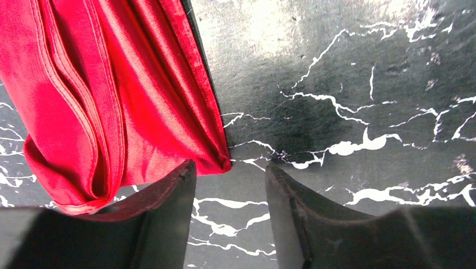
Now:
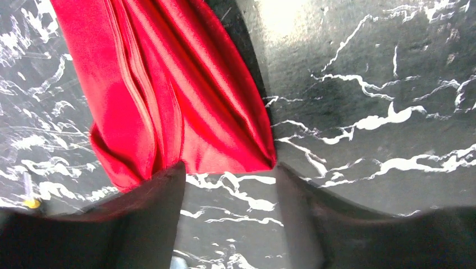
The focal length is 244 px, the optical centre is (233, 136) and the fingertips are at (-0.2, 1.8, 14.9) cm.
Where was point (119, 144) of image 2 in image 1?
[57, 154]
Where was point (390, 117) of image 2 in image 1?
[364, 145]
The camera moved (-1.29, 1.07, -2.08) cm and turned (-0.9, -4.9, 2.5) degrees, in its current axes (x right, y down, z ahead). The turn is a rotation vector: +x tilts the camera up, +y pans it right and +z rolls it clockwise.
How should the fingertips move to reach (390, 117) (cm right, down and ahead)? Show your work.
Same point in image 1: (364, 145)
Lens distortion: small
Without the rotation = (364, 145) rotated by (0.9, 4.9, -2.5) degrees = (392, 135)
Shift in y = 135 − 117 = 18 px
Pixels from centre = 135 − 136 = -1 px
Depth = (focal length × move down − pixels from centre × move ahead) / shift = (244 × 1.07 − (-1) × (-2.08)) / 18 = (261.08 − 2.08) / 18 = 259 / 18 = 14.4 cm
Right of the camera = (x − centre x) × depth / focal length = (390 − 233) × 14.4 / 244 = 9.3 cm
Down from the camera = (y − centre y) × depth / focal length = (117 − 136) × 14.4 / 244 = -1.1 cm
From the fingertips = (right, down, depth) − fingertips = (9.3, -1.1, 14.4) − (-0.2, 1.8, 14.9) = (9.5, -2.9, -0.5) cm
Between the fingers? no
